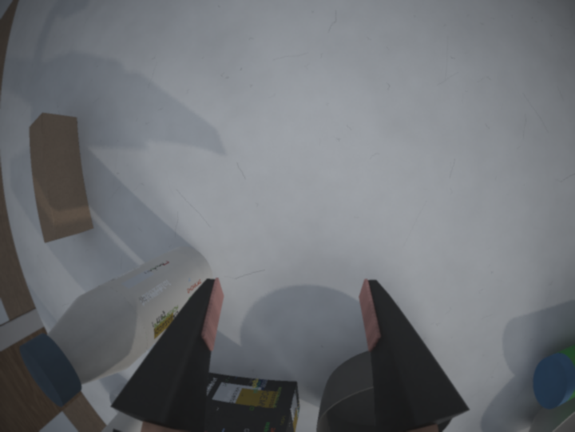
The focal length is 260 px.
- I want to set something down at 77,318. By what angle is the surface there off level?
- Around 72 deg
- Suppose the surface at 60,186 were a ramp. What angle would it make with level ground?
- Around 90 deg
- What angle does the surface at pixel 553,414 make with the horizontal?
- Around 54 deg
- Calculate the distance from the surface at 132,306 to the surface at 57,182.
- Around 6.3 inches
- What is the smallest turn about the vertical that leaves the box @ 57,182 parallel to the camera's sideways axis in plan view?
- Around 77 deg
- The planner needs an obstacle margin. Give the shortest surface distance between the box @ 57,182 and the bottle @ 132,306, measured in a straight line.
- Around 3.6 inches
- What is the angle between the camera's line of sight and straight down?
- Around 13 deg
